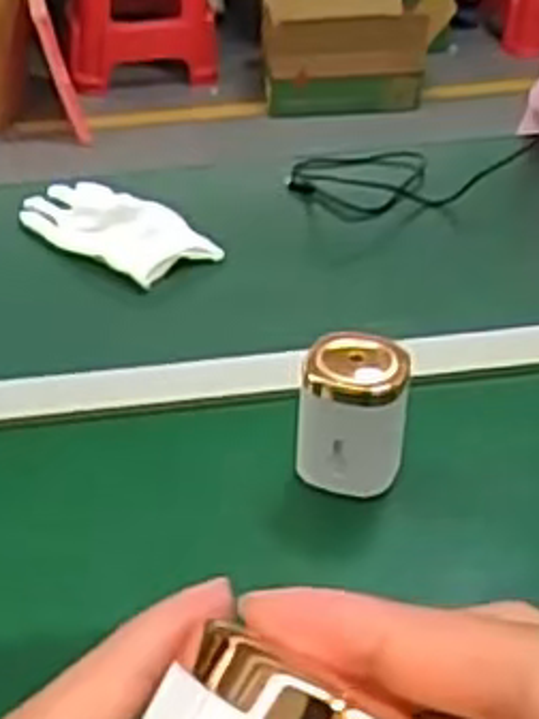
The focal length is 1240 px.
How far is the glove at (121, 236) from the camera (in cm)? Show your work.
Edges: (51, 185), (217, 262)
Actual size ≈ 14.0 cm
Size in the image = √((217 - 51)² + (262 - 185)²) = 183 px
Distance = focal length · actual size / size in the image = 1240 · 14.0 / 183 = 94.9 cm
